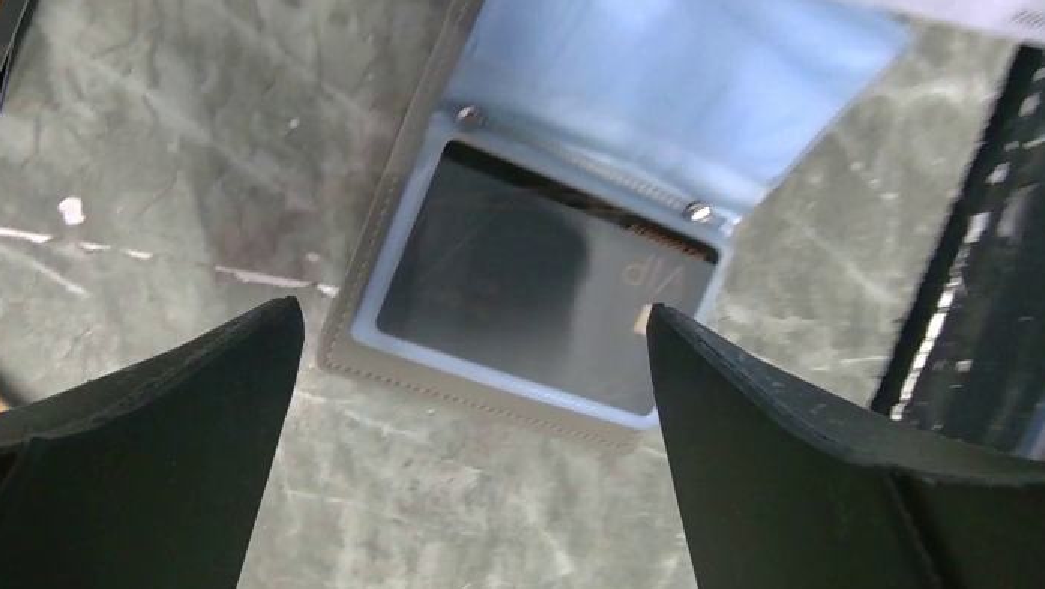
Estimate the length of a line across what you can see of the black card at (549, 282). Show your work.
Actual span ≈ 5.4 cm
Edge pixels: (513, 375), (585, 193)
Apparent span = sqrt((585 - 513)^2 + (375 - 193)^2) = 196 px
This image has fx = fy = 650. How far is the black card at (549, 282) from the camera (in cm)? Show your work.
Depth = focal length * actual span / apparent span = 650 * 5.4 / 196 = 17.9 cm
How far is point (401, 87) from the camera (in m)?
0.17
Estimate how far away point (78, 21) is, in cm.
15.4
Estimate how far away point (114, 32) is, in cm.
15.6
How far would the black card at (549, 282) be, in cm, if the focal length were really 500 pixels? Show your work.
Depth = focal length * actual span / apparent span = 500 * 5.4 / 196 = 13.8 cm
